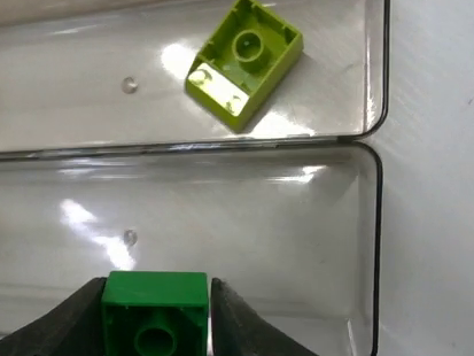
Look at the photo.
- If a sideways scanning beam hits the bright green lego seen at column 155, row 330 after the yellow-green lego seen at column 246, row 57, is it travelling toward the left or right?
- left
- If the bright green lego seen at column 155, row 330 had been mistakenly moved to exactly where the yellow-green lego seen at column 246, row 57 is, which way would it need to go back in the image, right or left?
- left
